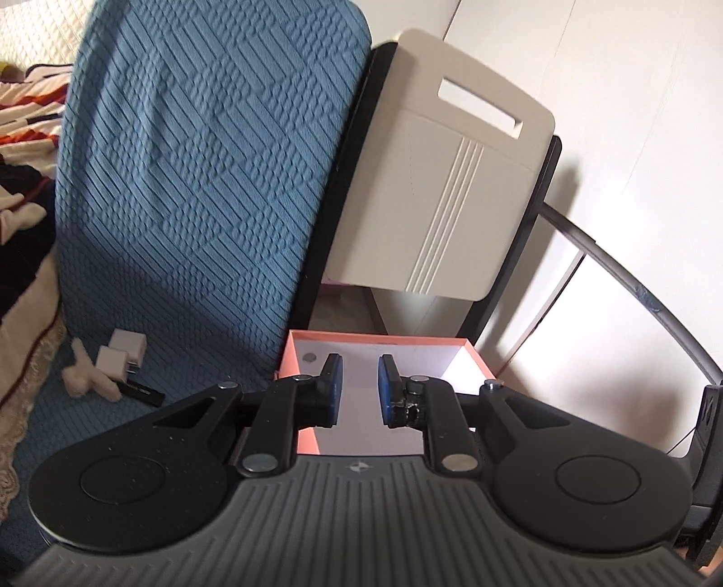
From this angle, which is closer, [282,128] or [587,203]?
[282,128]

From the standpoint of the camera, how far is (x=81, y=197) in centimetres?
30.5

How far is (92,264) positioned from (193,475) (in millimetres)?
455

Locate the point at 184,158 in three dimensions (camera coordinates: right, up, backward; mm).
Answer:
(-203, 145, -332)

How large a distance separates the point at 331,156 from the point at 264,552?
1.239 ft

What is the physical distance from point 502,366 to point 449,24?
134.5cm

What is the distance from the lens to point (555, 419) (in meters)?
0.073

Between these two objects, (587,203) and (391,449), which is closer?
(391,449)

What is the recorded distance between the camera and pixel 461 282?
52.9 cm

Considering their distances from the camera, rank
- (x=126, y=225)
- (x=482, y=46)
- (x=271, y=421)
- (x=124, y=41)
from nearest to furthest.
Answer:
(x=271, y=421) < (x=124, y=41) < (x=126, y=225) < (x=482, y=46)

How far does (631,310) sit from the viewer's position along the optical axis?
0.419 metres

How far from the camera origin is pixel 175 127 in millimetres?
311

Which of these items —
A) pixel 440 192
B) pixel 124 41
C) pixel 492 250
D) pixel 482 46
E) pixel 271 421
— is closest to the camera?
pixel 271 421

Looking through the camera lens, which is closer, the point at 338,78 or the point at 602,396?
the point at 338,78

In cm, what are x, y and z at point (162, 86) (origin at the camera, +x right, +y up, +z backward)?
(-22.1, 22.1, -28.1)

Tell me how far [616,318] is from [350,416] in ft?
1.524

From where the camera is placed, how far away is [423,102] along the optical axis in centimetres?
36.6

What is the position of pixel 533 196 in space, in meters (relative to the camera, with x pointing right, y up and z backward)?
(0.280, 0.145, -0.489)

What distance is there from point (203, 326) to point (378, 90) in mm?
390

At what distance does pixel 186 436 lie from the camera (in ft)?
0.208

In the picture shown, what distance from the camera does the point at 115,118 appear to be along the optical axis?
0.278 meters

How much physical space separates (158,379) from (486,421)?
473 mm

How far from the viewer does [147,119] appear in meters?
0.294
